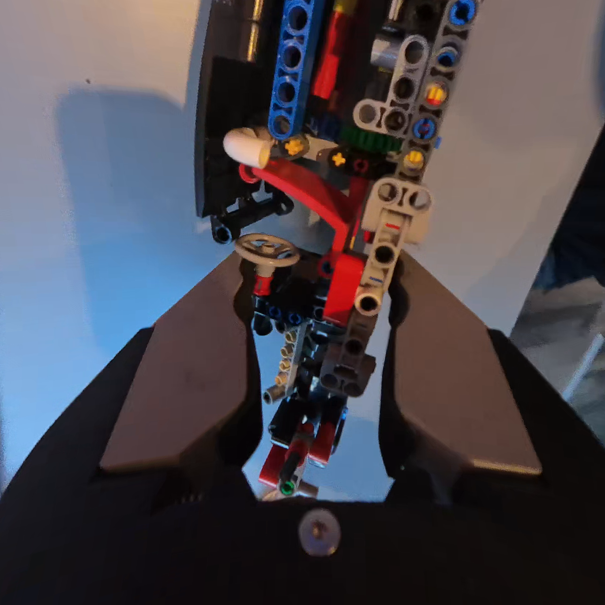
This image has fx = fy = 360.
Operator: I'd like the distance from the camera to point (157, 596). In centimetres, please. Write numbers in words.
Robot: Five centimetres.
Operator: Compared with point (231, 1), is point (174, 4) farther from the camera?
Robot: Yep.
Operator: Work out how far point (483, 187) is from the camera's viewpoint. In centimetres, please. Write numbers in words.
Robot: Twenty-one centimetres.
